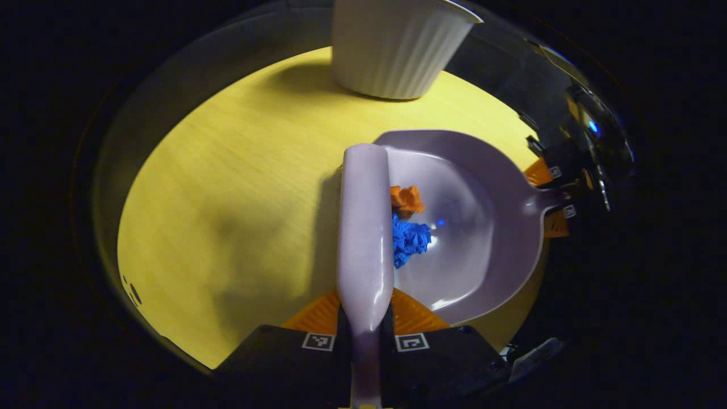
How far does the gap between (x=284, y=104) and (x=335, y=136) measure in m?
0.115

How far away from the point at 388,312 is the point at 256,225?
15.3 cm

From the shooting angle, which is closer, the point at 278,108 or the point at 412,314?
the point at 412,314

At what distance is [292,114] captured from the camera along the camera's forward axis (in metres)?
0.200

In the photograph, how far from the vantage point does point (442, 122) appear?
0.209 metres

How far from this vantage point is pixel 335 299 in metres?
0.117

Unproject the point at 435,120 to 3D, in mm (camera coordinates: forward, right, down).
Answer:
(210, 99, -138)

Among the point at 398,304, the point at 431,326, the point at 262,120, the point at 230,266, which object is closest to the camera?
the point at 431,326

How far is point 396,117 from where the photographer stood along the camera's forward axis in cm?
20.7

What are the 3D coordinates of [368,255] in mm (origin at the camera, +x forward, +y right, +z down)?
(111, 3, 34)

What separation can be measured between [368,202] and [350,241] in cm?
3.3

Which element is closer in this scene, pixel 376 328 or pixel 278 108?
pixel 376 328

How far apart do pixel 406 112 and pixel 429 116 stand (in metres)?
0.033

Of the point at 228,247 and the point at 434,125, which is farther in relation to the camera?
the point at 434,125

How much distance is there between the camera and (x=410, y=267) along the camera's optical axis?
0.562 feet

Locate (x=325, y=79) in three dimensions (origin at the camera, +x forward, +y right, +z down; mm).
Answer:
(226, -63, -243)

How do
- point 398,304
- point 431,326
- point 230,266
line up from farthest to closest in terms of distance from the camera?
point 230,266 → point 398,304 → point 431,326

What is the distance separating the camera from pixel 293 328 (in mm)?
78

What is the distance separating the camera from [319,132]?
0.640 feet

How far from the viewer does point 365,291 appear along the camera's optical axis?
3.95 inches

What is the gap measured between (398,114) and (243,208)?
230 mm

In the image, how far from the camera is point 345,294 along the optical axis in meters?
0.102

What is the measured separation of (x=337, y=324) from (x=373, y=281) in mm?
38
